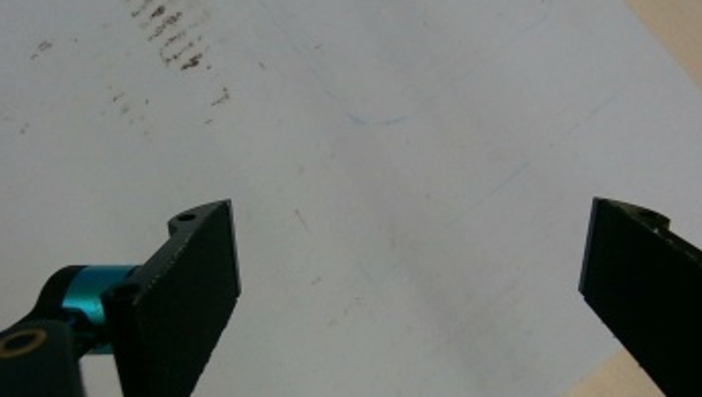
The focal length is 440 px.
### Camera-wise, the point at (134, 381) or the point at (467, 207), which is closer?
point at (134, 381)

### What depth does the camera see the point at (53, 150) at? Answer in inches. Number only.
11.6

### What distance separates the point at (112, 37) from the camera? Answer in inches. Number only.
12.0

